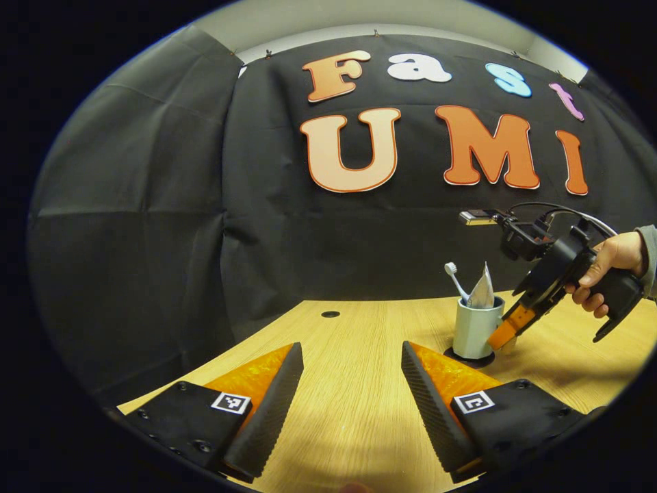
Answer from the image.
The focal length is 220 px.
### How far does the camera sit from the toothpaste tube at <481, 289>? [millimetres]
278 millimetres

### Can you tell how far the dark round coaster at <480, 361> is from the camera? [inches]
10.0 inches

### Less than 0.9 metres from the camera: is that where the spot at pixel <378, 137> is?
yes

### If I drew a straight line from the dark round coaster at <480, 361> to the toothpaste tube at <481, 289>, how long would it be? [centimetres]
14.7 centimetres

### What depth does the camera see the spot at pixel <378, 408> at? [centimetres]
19.9 centimetres

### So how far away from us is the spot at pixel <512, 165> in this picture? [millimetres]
474 millimetres

